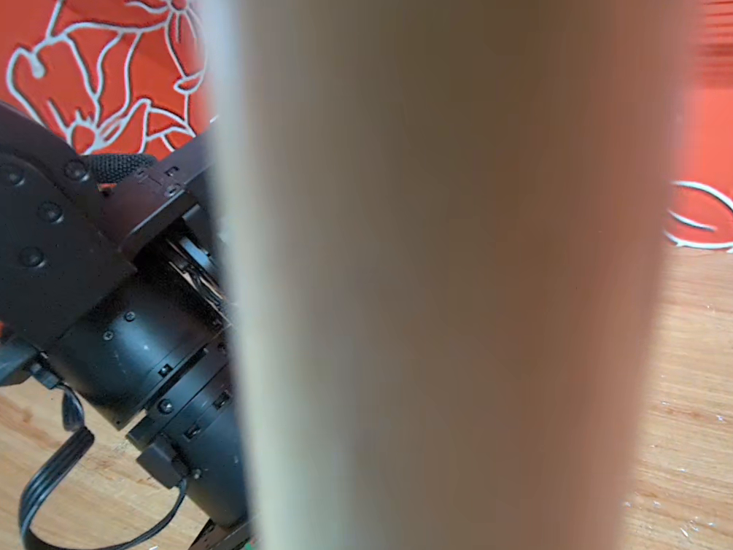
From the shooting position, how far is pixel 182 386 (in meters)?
0.21

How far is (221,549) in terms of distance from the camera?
21.6 centimetres

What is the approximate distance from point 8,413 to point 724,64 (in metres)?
0.75

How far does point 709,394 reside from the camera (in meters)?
0.35

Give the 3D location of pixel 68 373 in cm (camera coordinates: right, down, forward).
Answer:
(-11.1, 3.4, 20.7)

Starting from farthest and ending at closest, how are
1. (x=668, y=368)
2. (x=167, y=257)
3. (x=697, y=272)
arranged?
(x=697, y=272) > (x=668, y=368) > (x=167, y=257)

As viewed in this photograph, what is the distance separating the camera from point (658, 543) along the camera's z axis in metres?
0.28

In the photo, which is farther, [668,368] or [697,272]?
[697,272]

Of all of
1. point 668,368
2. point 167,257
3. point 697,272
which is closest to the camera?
point 167,257

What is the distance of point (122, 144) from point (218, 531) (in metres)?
0.58

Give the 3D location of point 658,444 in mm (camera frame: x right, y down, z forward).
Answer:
(209, 112, 327)

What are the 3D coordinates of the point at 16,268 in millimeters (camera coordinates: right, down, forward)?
(-116, -3, 184)

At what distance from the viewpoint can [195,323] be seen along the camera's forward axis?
21.9cm

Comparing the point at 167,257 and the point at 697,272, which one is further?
the point at 697,272

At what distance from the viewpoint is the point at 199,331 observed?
0.717 ft

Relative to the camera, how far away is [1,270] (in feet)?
0.60

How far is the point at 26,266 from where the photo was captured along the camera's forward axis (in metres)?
0.18

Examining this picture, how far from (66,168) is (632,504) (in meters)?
0.34

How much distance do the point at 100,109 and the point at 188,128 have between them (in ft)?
0.43

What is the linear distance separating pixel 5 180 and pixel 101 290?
0.147 feet

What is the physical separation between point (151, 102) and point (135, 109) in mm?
27

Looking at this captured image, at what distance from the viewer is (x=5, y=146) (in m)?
0.17
